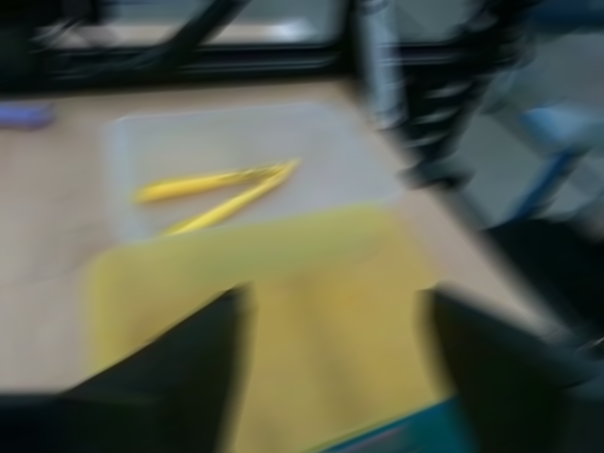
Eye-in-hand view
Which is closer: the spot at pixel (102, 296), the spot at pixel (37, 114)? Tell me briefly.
The spot at pixel (102, 296) is closer to the camera.
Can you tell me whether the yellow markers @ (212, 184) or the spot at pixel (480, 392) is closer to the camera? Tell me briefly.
The spot at pixel (480, 392) is closest.
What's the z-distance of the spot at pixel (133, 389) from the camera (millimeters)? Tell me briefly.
I'd estimate 58 mm.
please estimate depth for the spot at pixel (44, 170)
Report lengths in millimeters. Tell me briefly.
Somewhere near 339 mm.
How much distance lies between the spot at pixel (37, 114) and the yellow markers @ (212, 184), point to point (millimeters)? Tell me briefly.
Around 181 mm, point to point.
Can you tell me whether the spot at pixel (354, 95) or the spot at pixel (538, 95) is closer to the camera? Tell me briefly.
The spot at pixel (354, 95) sits closer.
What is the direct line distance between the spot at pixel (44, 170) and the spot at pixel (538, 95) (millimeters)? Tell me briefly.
It's about 2768 mm.
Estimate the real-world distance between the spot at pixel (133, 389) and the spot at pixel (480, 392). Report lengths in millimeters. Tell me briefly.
I get 64 mm.
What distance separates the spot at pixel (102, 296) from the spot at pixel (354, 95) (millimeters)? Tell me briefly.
They're about 389 mm apart.
